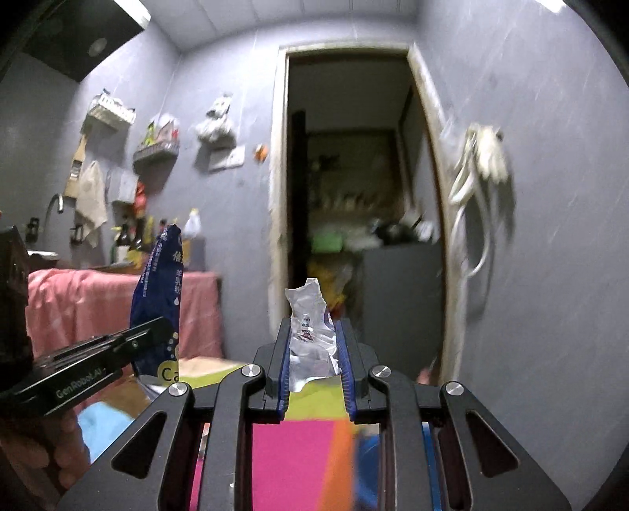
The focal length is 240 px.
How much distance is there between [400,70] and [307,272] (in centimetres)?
160.3

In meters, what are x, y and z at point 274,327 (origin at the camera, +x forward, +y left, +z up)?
(0.909, 0.146, -0.253)

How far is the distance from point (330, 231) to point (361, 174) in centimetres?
62.3

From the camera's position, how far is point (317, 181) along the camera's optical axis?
7.154 ft

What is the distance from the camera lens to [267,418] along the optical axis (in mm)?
67

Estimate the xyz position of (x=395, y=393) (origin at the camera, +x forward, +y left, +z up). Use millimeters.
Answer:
(67, -27, -43)

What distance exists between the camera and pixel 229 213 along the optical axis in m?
0.935

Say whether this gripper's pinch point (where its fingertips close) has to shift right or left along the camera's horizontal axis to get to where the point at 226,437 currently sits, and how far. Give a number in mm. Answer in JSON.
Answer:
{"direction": "left", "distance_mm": 24}

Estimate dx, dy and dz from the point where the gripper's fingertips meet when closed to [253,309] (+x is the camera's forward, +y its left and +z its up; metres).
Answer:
(0.789, 0.229, -0.148)

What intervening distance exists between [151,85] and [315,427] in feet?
5.588

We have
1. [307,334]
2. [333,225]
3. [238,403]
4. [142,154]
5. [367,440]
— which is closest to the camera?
[238,403]

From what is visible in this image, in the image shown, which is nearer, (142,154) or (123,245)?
(123,245)

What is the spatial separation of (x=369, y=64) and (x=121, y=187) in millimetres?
1606

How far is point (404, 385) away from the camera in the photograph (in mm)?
71

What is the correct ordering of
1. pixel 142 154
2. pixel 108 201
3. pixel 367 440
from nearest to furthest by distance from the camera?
pixel 367 440 < pixel 108 201 < pixel 142 154

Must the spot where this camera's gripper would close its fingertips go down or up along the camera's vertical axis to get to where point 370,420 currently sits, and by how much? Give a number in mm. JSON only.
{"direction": "down", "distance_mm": 17}

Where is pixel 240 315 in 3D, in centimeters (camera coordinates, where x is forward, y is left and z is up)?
(92.2, 28.5, -21.1)

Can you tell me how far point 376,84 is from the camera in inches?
54.75

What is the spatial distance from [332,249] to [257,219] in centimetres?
115.5

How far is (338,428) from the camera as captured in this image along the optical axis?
1.011 feet

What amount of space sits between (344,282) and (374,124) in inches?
60.45

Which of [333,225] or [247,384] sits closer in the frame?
[247,384]

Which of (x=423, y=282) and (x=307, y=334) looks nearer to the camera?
(x=307, y=334)

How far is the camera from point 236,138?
0.939 meters

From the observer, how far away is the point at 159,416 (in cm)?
5.3

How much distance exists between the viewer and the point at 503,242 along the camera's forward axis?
63.6cm

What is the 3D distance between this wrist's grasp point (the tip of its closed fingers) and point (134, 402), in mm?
430
